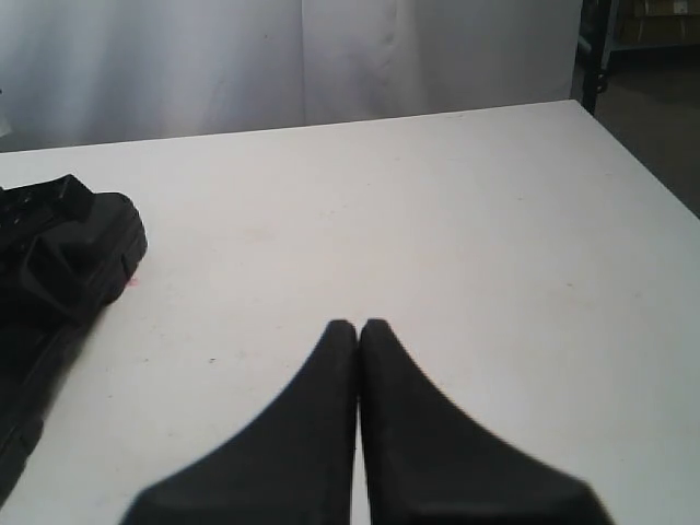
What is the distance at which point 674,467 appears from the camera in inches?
11.09

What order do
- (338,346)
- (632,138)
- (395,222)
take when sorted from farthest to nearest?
1. (632,138)
2. (395,222)
3. (338,346)

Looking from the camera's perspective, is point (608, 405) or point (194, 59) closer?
point (608, 405)

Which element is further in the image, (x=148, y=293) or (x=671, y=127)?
(x=671, y=127)

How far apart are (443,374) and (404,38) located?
0.555 m

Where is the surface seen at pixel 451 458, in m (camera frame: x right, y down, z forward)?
(0.012, 0.026, 0.064)

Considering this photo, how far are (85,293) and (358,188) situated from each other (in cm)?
26.4

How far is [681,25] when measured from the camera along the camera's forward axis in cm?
263.0

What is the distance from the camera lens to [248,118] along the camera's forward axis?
0.804m

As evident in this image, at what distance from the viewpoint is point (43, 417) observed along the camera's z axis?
33.5 centimetres

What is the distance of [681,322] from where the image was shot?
0.363m

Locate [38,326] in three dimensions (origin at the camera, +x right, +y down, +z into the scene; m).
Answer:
(-0.201, 0.056, 0.353)

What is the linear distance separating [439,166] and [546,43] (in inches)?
13.75

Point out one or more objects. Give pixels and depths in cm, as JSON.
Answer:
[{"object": "case", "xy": [55, 263], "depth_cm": 36.2}]

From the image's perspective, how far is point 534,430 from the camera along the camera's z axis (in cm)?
30.6

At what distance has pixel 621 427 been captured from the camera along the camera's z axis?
303 millimetres

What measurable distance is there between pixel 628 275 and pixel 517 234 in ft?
0.290

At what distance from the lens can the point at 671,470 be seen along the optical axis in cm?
28.0
